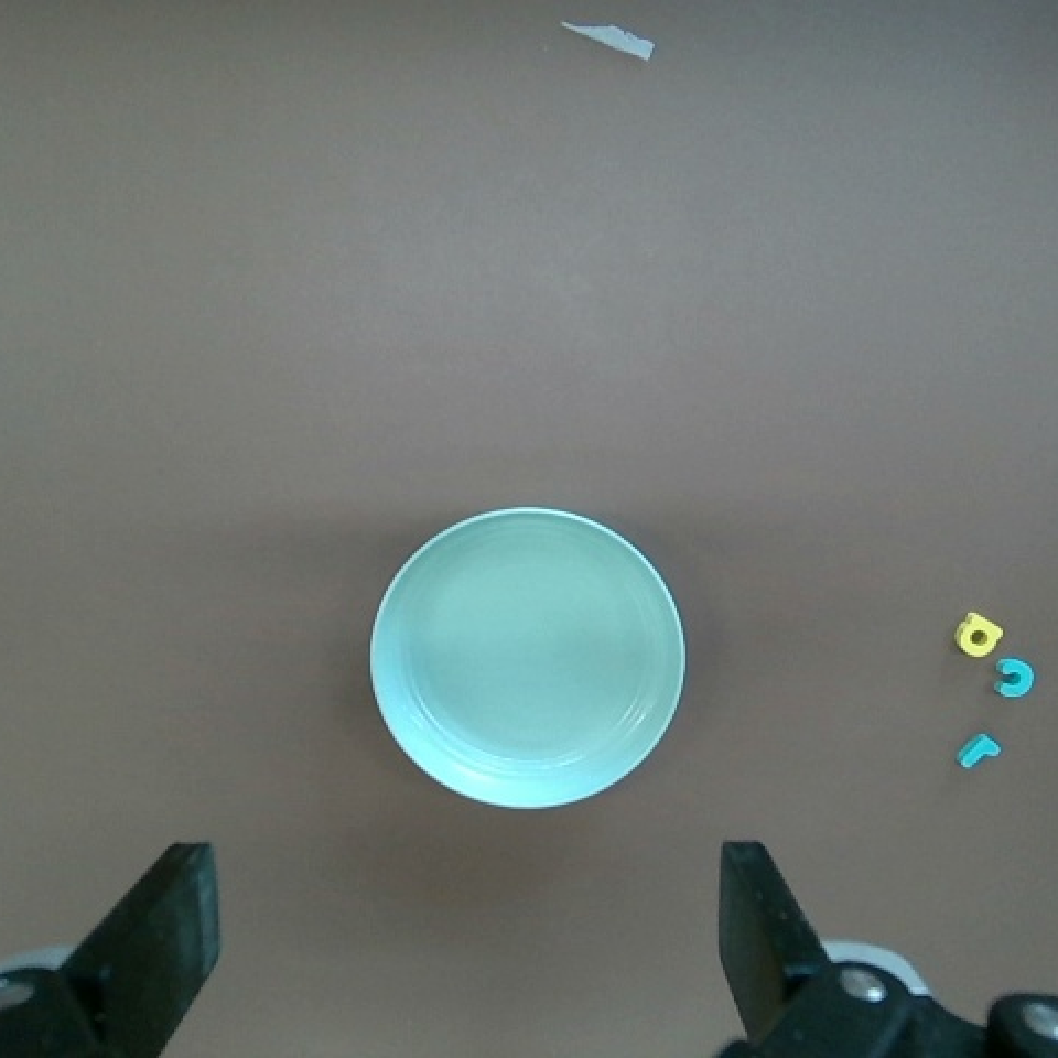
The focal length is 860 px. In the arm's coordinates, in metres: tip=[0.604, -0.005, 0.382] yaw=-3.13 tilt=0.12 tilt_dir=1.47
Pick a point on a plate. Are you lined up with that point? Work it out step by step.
Plate: at (525, 638)
Where the gripper would land: (515, 515)
Error right in the image: about 0.003 m
Error up in the image: about -0.084 m
Image right, in the arm's axes = (cos(yaw), sin(yaw)) = (cos(-3.13), sin(-3.13)) = (-1.000, -0.012)
Image up, in the arm's axes = (-sin(yaw), cos(yaw)) = (0.012, -1.000)
Move = error right * image right + error up * image up = 0.003 * (-1.000, -0.012) + (-0.084) * (0.012, -1.000) = (-0.004, 0.084) m
New position = tip + move = (0.604, -0.005) + (-0.004, 0.084) = (0.600, 0.079) m
Length of the move = sqrt((-0.004)^2 + 0.084^2) = 0.084 m
Lined up (within 0.02 m)? 0.084 >= 0.02, so no
